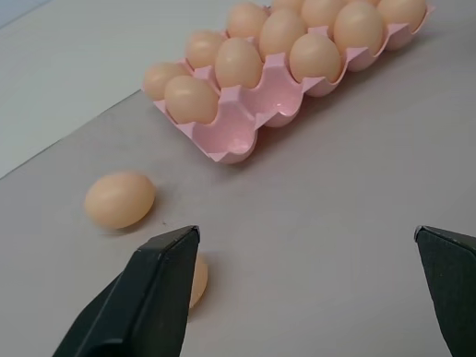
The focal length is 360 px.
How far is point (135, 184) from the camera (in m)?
0.250
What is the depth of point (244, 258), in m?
0.228
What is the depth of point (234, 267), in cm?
22.6
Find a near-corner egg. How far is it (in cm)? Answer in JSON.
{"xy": [285, 26], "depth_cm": 29.1}
